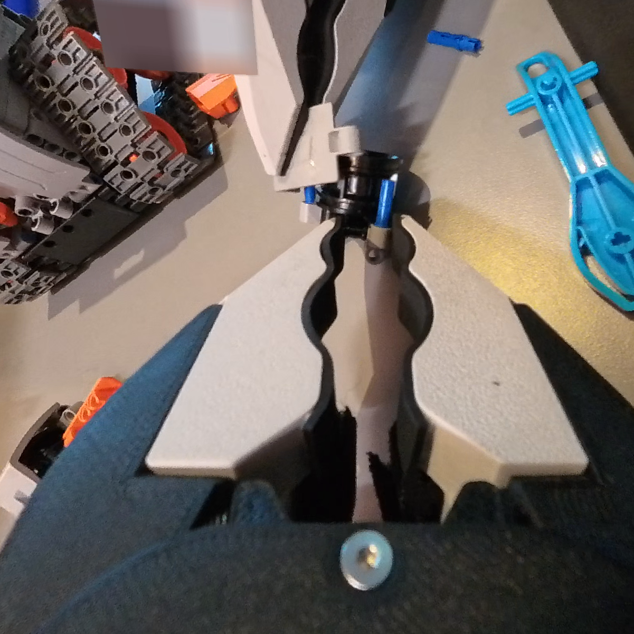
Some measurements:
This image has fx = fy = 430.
Query: How far into the scene is the spot at pixel <505, 87>, counting from the camera? A rough figure will do.
Result: 14cm
Query: Depth of the spot at pixel <539, 88> from the viewer? A rough figure will do.
Result: 12cm
Query: What's the depth to the spot at pixel <24, 329>? A rough figure will do.
Result: 31cm
Query: Which of the spot at pixel <315, 285> and the spot at pixel <341, 389> is the camera farther from?
Result: The spot at pixel <341, 389>
Query: How much distance separates the camera from the spot at pixel <420, 107>? A rough figure will do.
Result: 16cm
Query: Could you work out the distance between the spot at pixel <341, 389> and the spot at pixel <420, 107>? A rough figure will do.
Result: 12cm
Query: I want to know how far the spot at pixel <576, 16> is from the camera. A rough figure will do.
Result: 12cm
